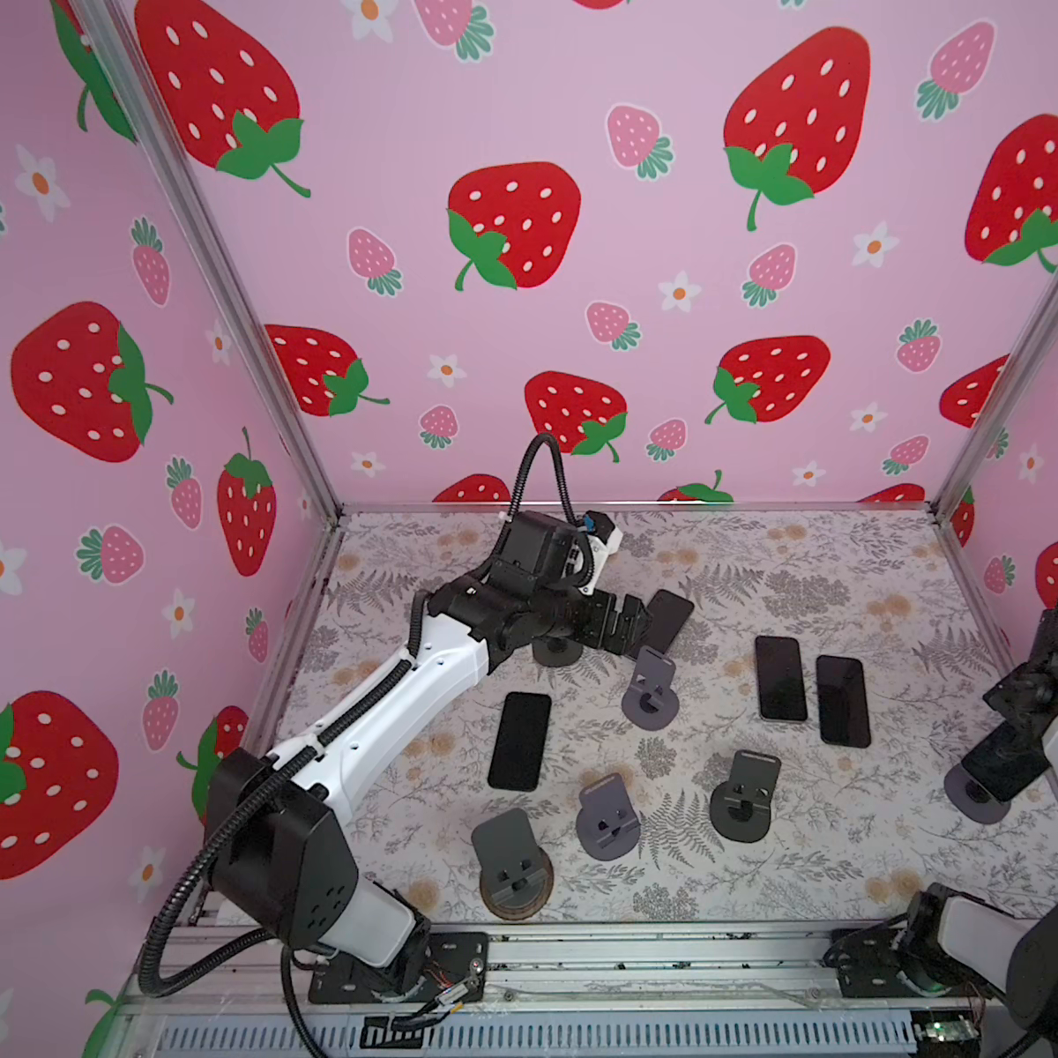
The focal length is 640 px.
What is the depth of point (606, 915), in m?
0.794
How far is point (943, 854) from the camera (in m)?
0.837
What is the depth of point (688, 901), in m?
0.802
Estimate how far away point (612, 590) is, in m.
1.114
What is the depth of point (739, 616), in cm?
107.8
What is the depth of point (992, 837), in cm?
85.2
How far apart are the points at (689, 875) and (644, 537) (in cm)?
58.5
